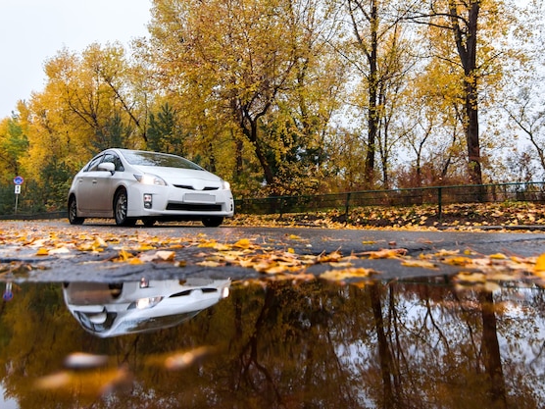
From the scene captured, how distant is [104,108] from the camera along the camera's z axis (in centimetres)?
3231

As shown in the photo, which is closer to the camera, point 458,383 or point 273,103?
point 458,383

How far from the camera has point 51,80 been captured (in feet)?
104

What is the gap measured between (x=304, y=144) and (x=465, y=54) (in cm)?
751

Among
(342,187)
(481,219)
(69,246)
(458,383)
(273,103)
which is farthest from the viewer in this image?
(342,187)

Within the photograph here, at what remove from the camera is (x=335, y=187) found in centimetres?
1982

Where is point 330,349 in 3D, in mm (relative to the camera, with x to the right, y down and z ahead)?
(183, 457, 1276)

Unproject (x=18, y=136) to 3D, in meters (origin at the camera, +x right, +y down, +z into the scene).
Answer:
(-29.51, -7.84, 46.41)

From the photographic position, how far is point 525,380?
43.7 inches

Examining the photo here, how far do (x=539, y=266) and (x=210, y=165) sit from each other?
812 inches

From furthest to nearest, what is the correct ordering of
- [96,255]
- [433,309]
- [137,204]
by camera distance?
[137,204] → [96,255] → [433,309]

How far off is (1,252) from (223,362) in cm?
322

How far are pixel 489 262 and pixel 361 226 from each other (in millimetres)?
9361

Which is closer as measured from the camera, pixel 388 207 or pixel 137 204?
pixel 137 204

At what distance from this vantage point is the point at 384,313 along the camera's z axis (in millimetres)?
1699

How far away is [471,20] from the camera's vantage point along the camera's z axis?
1407cm

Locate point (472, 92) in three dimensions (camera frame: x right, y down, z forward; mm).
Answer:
(6892, -3843, 14026)

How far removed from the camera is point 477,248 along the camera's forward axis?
394 cm

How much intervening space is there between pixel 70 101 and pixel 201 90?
21.1 m

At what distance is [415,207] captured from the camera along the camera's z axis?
11830 millimetres

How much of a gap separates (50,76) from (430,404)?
122ft

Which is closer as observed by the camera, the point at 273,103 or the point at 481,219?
the point at 481,219

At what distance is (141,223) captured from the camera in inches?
431
